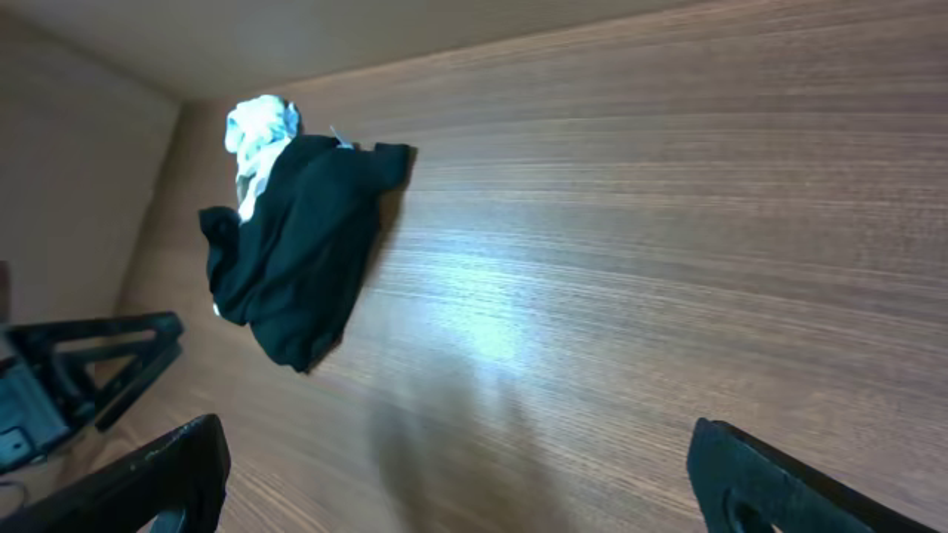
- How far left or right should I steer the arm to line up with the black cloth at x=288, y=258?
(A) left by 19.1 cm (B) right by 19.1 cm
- (A) left by 19.1 cm
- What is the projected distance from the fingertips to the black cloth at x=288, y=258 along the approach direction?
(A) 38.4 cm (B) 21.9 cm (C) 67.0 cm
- (A) 38.4 cm
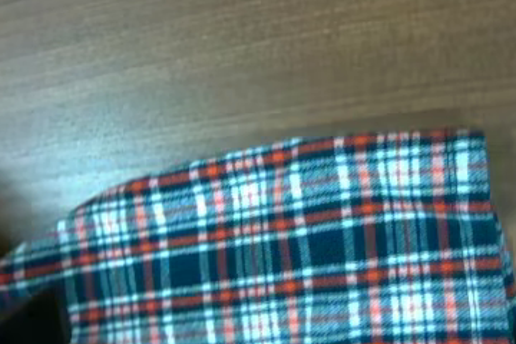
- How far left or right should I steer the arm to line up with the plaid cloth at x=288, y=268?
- Left by 0.9 cm.
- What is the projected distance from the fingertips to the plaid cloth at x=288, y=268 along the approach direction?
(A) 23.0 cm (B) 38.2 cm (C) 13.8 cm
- (C) 13.8 cm
